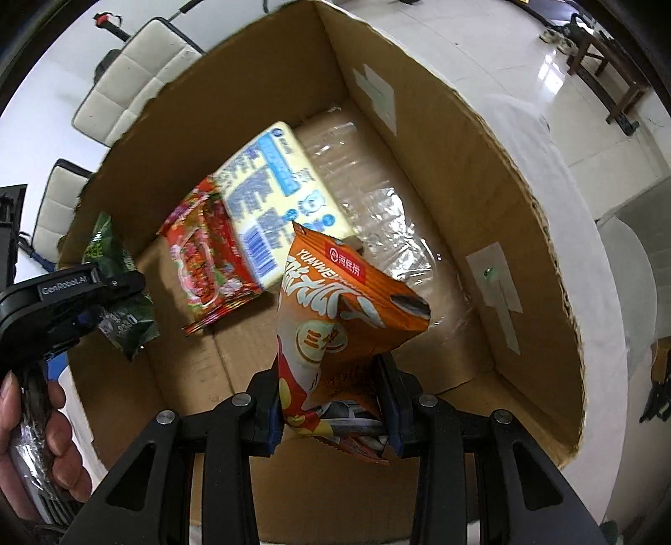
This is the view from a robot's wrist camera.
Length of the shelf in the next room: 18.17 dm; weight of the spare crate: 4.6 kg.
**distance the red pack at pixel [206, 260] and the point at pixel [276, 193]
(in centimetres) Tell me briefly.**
I get 8.7 cm.

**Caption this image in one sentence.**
A black gripper holds an orange snack bag above an open cardboard box with other packaged items inside.

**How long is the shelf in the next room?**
18.17 dm

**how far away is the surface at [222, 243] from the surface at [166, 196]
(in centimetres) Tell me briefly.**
~8.5 cm

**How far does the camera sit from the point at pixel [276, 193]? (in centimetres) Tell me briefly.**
I'd say 14.7 cm.

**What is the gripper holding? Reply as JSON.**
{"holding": "orange snack bag"}

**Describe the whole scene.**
An open cardboard box contains a red packet, a yellow, white and blue pack, a dark green packet and some clear plastic packaging, while a black gripper holds an orange snack bag. A hand is visible at the left edge. Around the box are a white surface, light-coloured chairs and a shiny tiled floor.

